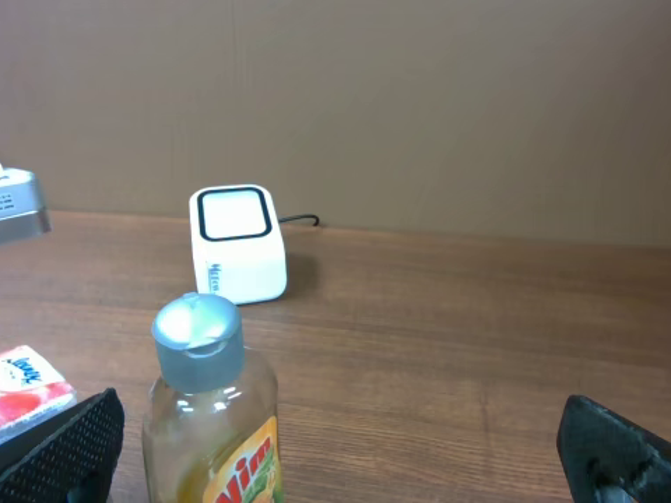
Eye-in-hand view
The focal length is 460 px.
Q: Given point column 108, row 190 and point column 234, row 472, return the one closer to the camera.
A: Point column 234, row 472 sits closer.
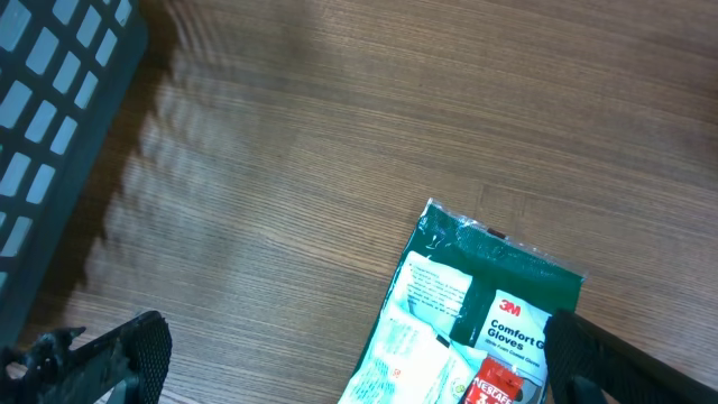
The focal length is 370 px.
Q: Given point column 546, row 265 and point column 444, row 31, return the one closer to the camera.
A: Point column 546, row 265 sits closer.
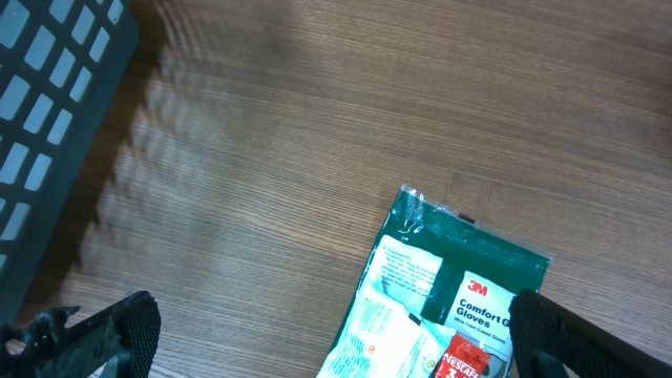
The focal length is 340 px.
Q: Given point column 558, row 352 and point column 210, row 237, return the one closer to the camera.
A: Point column 558, row 352 sits closer.
